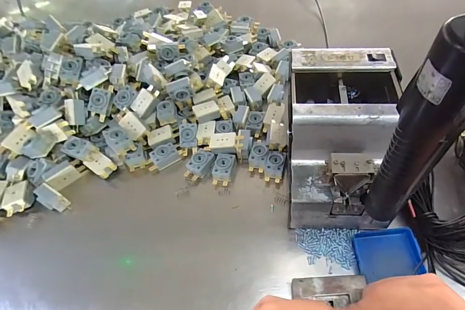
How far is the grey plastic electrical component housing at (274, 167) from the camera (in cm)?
40.9
